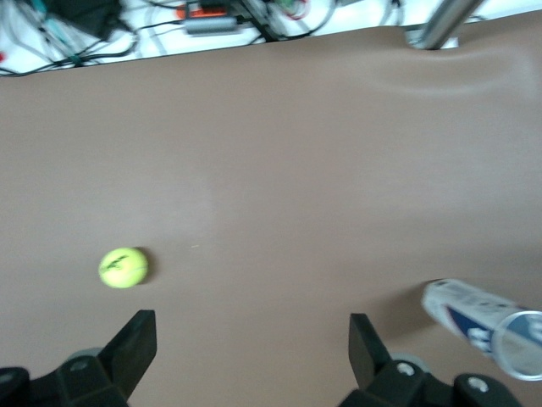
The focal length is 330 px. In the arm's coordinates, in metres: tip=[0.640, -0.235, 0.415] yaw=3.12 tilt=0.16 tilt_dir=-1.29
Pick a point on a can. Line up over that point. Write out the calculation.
Can: at (501, 328)
Going straight down, the gripper lands at: (280, 258)
Error right in the image ≈ 0.254 m
Error up in the image ≈ -0.067 m
Image right, in the arm's axes = (cos(yaw), sin(yaw)) = (cos(3.12), sin(3.12)) = (-1.000, 0.022)
Image up, in the arm's axes = (-sin(yaw), cos(yaw)) = (-0.022, -1.000)
Move = error right × image right + error up × image up = 0.254 × (-1.000, 0.022) + (-0.067) × (-0.022, -1.000) = (-0.253, 0.073) m
New position = tip + move = (0.640, -0.235) + (-0.253, 0.073) = (0.387, -0.162) m
Length of the move = √((-0.253)² + 0.073²) = 0.263 m
Already lined up (within 0.02 m)? 0.263 ≥ 0.02, so no
